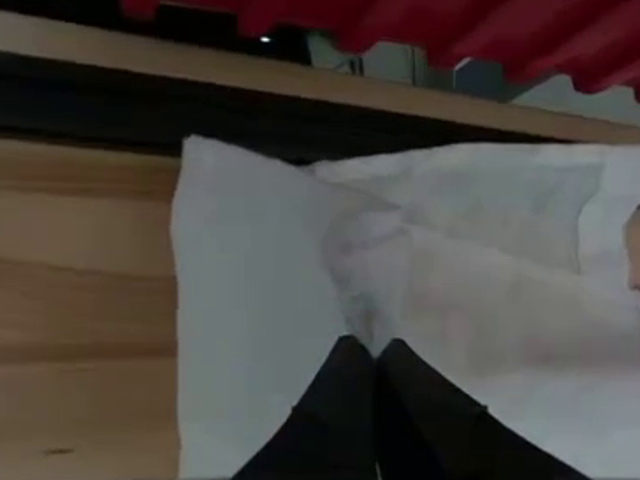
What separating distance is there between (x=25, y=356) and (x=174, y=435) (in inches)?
1.98

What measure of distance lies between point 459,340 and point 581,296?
70 mm

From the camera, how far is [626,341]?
245mm

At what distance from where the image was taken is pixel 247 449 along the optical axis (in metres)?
0.18

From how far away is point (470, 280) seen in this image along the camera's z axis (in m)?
0.22

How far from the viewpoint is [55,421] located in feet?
0.55

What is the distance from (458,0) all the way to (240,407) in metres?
0.14

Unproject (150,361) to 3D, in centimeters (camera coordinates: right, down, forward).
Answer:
(-5.3, 3.8, 17.8)

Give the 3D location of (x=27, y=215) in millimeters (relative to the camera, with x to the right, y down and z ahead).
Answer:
(-88, -7, 173)

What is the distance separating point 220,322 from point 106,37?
9.7 cm

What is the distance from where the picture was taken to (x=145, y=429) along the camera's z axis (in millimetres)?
175

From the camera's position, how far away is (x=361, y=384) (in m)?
0.08

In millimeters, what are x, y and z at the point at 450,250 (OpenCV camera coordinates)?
(50, 4, 218)

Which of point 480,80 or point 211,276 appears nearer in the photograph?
point 211,276

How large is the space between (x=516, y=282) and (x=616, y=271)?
0.06 m

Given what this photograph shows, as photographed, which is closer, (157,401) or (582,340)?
(157,401)

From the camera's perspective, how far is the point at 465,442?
0.06 m

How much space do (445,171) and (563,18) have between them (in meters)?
0.07

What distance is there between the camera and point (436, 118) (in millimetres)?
225

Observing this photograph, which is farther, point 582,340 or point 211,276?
point 582,340

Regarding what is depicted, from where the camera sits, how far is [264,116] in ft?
0.65
